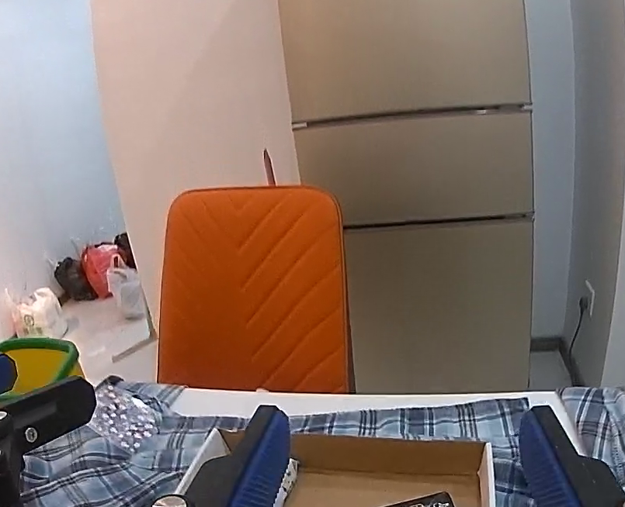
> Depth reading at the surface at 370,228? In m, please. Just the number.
1.065
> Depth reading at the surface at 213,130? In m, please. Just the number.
1.606
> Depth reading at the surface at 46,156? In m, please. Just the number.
2.817
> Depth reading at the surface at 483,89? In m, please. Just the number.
0.895
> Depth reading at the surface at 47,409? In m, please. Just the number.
0.146
